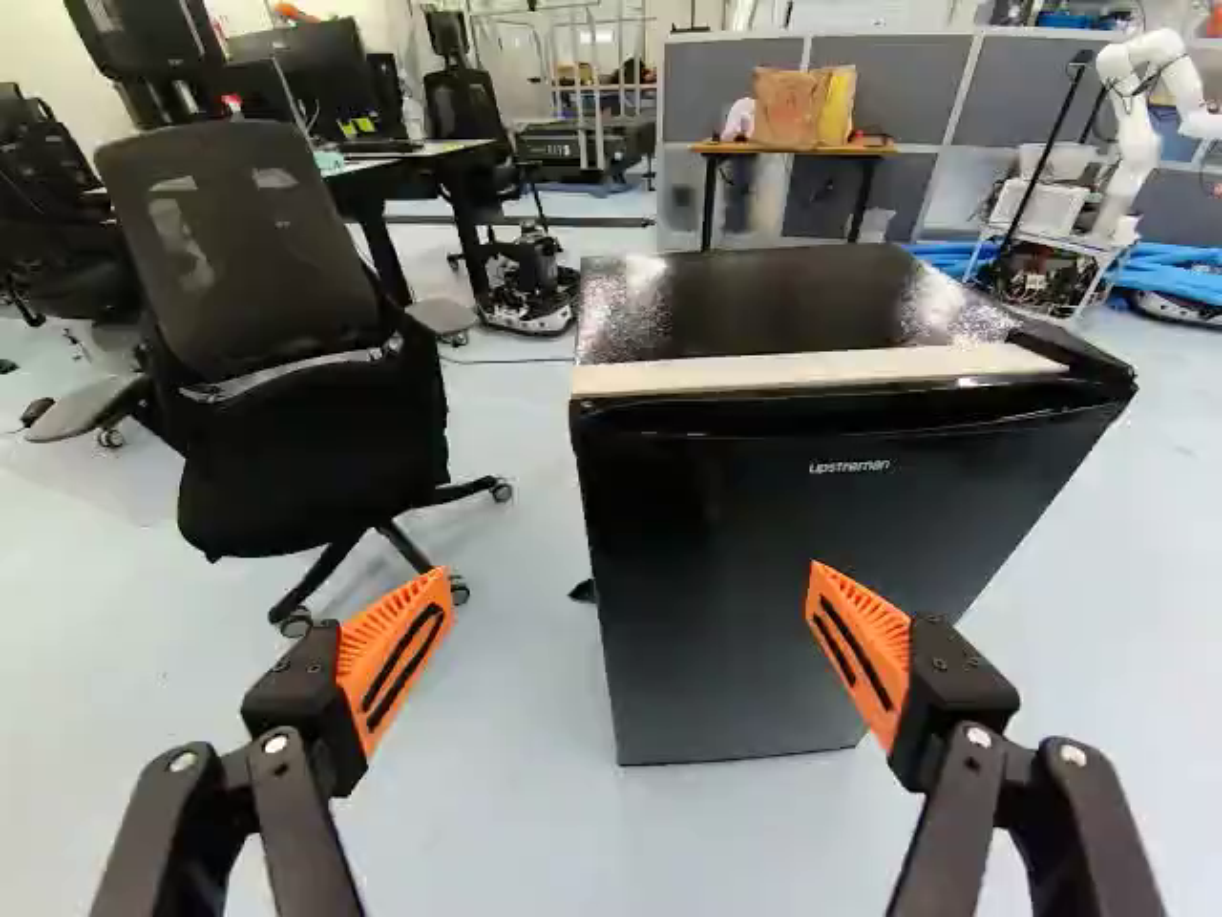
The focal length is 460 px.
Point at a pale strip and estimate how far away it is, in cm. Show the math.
Position in the image: (802, 369)
Endpoints: (571, 382), (1047, 357)
Size in pixels = √((1047 - 571)² + (382 - 357)²) = 477 px
Physical size ≈ 41.6 cm
Distance from the camera = focal length × physical size / size in pixels = 460 × 41.6 / 477 = 40.1 cm
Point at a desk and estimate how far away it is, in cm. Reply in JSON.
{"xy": [411, 161], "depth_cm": 177.7}
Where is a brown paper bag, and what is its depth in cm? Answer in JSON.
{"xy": [783, 107], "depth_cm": 221.9}
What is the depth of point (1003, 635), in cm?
106.0
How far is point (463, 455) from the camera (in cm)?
162.4
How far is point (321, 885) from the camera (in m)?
0.078
